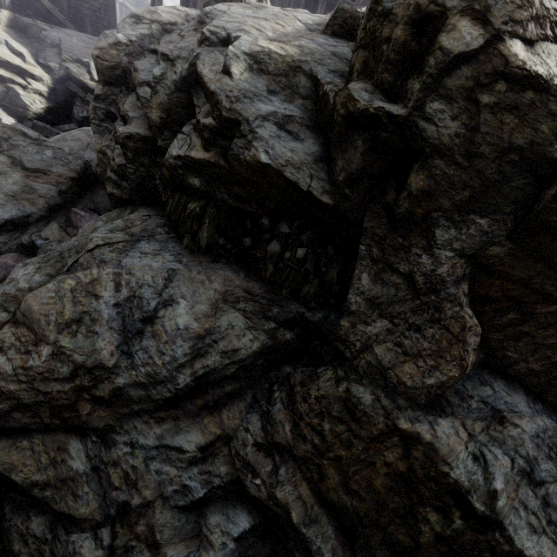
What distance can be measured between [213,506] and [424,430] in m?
2.13

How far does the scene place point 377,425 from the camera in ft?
7.45

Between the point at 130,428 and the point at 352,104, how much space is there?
3633 mm

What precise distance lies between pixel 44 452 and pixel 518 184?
15.6ft

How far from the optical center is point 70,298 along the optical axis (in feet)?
9.30

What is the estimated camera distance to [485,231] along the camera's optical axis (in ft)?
7.73

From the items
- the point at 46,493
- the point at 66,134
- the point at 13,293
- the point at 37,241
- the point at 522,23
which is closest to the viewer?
the point at 522,23

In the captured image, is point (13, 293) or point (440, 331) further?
point (13, 293)

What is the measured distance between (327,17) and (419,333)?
498 cm

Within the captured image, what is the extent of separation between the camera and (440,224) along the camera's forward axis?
2.43 metres

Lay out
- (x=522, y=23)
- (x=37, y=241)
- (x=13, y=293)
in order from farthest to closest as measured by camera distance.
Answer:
1. (x=37, y=241)
2. (x=13, y=293)
3. (x=522, y=23)

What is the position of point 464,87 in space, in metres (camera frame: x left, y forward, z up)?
(-1.36, 2.04, 1.40)

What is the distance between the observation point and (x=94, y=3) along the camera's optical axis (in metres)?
17.0

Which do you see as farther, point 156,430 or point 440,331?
point 156,430

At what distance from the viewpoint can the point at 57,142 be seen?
10.1 metres

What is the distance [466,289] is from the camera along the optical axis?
2.48 metres

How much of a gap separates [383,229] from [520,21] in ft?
5.40

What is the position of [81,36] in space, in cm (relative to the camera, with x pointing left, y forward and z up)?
(1013, 1431, 1241)

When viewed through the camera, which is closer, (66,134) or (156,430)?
(156,430)

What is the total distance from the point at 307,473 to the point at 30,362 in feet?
9.10

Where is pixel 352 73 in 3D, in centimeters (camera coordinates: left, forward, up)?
(-80, 302, 223)

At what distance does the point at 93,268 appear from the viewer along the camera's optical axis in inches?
123

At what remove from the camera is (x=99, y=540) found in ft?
8.08
